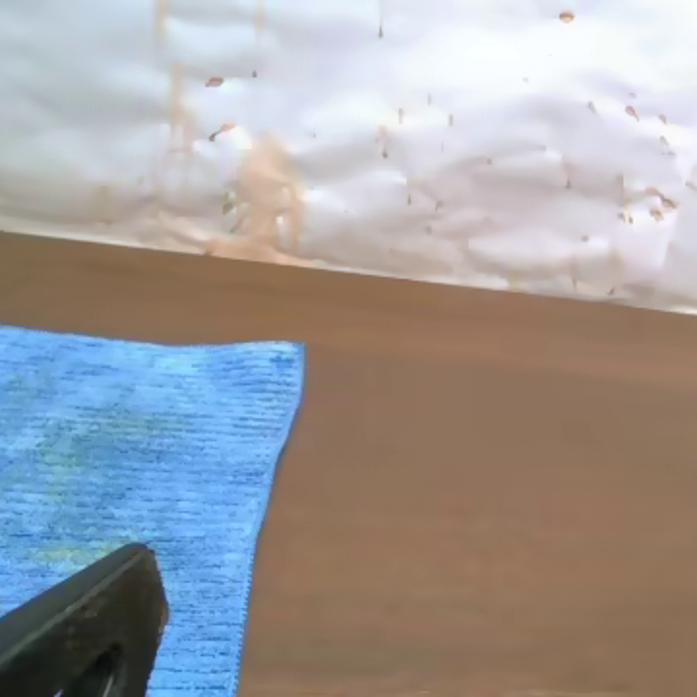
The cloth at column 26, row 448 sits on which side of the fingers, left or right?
Left.
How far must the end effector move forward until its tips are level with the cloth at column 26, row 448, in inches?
Approx. 8.2 inches.
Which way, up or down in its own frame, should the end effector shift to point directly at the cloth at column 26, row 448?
Down.
